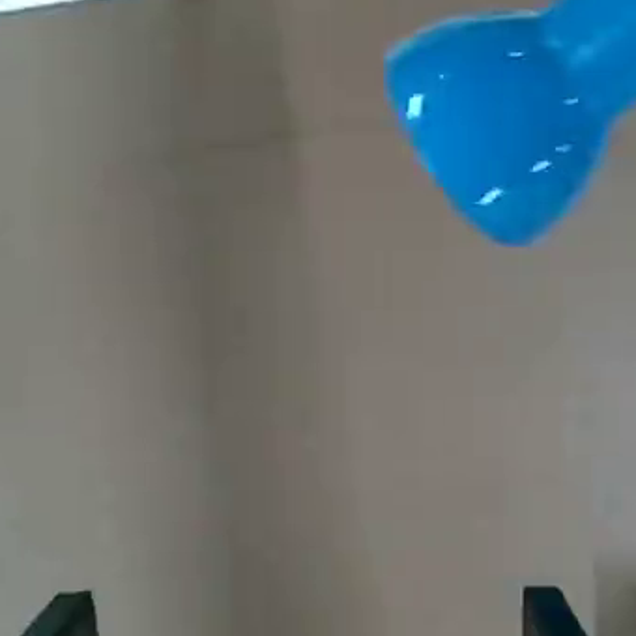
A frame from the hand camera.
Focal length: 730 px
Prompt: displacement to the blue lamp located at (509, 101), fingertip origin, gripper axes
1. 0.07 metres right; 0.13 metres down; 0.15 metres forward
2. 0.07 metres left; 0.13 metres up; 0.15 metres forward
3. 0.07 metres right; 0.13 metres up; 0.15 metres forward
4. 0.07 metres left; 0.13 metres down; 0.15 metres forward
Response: 3

